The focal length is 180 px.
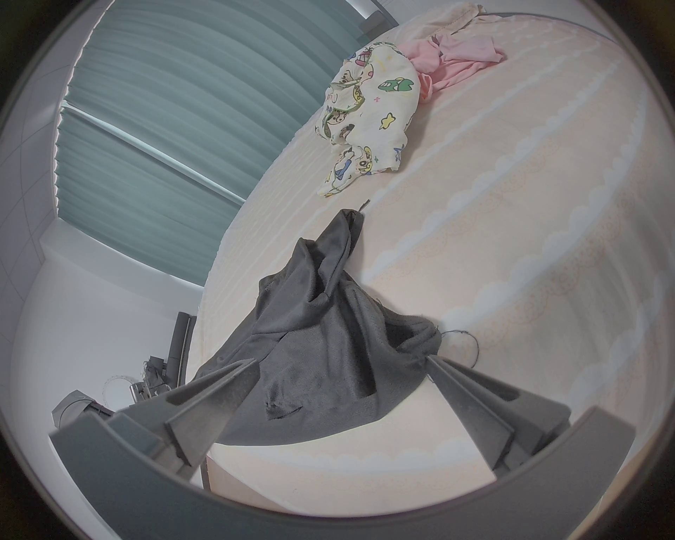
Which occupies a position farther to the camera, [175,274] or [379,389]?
[175,274]

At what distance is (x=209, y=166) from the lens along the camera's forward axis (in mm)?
1217

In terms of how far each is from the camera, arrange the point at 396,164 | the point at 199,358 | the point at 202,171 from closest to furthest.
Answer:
the point at 396,164 → the point at 199,358 → the point at 202,171

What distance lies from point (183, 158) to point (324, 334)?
186.6cm

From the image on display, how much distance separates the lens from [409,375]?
0.097 metres

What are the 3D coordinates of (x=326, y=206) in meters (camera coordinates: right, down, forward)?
(-0.016, -0.103, 0.279)

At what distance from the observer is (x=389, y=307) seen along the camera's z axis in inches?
5.70

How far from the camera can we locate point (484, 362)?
0.270 ft

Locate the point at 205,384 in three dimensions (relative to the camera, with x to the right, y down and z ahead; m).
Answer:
(-0.053, 0.046, 0.057)

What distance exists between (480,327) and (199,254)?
98.19 inches

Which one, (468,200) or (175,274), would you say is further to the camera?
(175,274)

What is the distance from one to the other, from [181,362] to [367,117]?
2.618 metres

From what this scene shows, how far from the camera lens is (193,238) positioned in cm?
169.5

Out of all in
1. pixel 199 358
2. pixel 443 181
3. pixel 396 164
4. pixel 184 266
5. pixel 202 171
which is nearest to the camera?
pixel 443 181

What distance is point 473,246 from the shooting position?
11.2cm

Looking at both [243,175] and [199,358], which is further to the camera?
[243,175]

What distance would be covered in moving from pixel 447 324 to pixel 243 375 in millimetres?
124

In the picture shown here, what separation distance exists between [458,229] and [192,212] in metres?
2.114

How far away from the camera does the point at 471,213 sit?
0.119m

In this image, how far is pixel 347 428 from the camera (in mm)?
119

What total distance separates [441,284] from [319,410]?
137 millimetres

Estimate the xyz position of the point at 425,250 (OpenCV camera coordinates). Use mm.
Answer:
(72, -17, 140)

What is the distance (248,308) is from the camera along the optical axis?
0.360m
